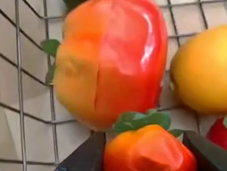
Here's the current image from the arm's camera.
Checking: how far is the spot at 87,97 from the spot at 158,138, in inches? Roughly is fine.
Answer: 2 in.
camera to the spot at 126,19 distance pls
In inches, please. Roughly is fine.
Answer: 5 in.
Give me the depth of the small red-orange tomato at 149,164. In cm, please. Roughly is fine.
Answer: 8 cm.
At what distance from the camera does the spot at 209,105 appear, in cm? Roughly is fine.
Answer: 17 cm.
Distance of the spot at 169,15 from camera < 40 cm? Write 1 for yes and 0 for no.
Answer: 1
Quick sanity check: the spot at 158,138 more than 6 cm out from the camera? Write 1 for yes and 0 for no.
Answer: 1
